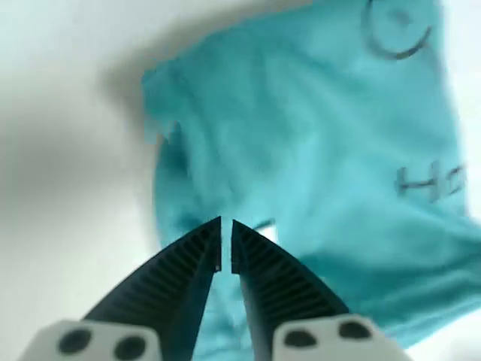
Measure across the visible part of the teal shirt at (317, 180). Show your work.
Real span ~ 15.7 cm
Endpoints: (155, 209), (462, 156)
Span in the image = sqrt((462 - 155)**2 + (209 - 156)**2) = 312 px
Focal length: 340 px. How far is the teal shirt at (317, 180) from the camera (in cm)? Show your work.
Distance = focal length * real span / span in the image = 340 * 15.7 / 312 = 17.1 cm
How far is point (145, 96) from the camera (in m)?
0.15
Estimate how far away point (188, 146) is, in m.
0.15
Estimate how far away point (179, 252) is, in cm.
11.1
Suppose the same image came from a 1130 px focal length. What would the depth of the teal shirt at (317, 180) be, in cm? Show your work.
Distance = focal length * real span / span in the image = 1130 * 15.7 / 312 = 56.9 cm
